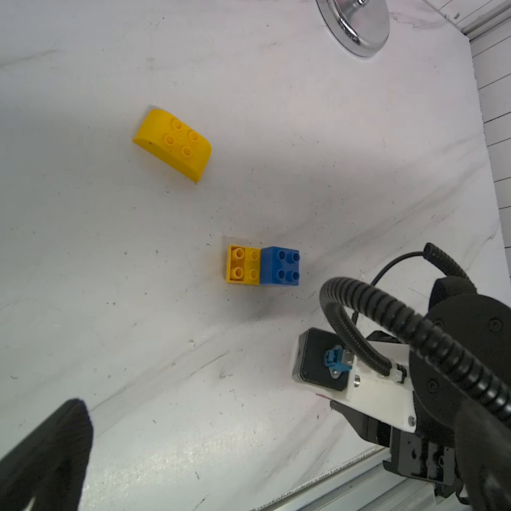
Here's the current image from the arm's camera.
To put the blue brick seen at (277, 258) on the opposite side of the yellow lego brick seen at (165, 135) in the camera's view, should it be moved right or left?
Left
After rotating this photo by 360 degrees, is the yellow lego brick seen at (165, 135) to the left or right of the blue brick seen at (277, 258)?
Left
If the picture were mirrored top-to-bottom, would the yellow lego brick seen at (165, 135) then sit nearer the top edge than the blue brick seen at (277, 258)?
No
